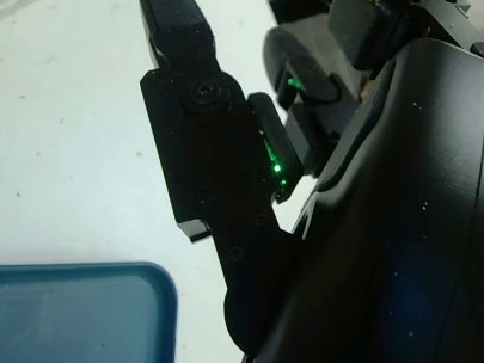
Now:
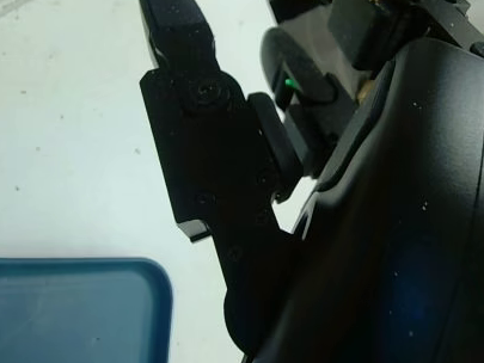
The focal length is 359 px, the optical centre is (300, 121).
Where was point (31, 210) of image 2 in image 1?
[32, 216]
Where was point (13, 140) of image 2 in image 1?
[13, 145]
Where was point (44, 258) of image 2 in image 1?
[47, 264]
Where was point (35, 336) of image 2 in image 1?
[38, 343]
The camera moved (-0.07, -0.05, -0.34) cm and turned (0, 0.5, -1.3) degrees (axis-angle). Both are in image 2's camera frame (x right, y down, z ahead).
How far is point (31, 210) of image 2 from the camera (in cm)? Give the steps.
Match in image 1: (32, 216)
Lens distortion: small
Corrected for the turn = (32, 216) rotated by (0, -0.5, 1.3) degrees = (25, 210)
Disparity in x = 25 - 31 = -6 px, too small to triangulate
Depth ~ 20.4 cm
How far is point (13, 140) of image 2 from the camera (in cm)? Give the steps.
Match in image 1: (13, 145)
Lens distortion: small
Corrected for the turn = (13, 145) rotated by (0, -0.5, 1.3) degrees = (7, 139)
Disparity in x = 7 - 13 = -6 px, too small to triangulate
Depth ~ 20.3 cm
